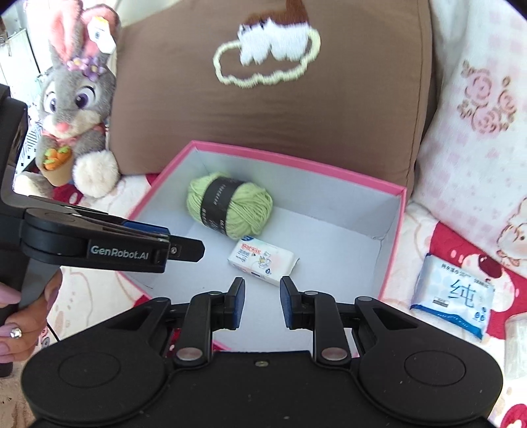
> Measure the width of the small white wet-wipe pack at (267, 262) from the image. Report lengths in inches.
1.7
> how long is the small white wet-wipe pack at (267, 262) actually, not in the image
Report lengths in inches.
3.2
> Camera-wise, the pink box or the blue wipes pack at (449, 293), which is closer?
blue wipes pack
